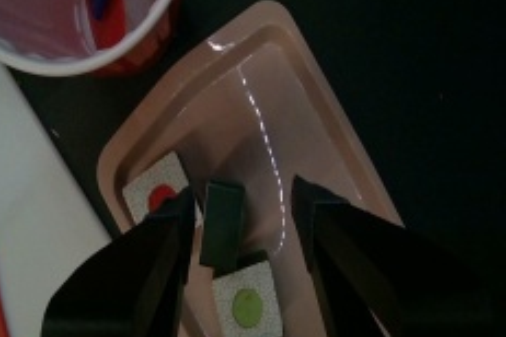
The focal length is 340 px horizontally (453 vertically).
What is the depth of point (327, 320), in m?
0.114
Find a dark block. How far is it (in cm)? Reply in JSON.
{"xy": [226, 222], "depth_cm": 19.4}
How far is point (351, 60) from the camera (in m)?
0.224
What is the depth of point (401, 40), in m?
0.225
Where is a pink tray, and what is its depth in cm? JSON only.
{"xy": [277, 77], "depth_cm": 22.0}
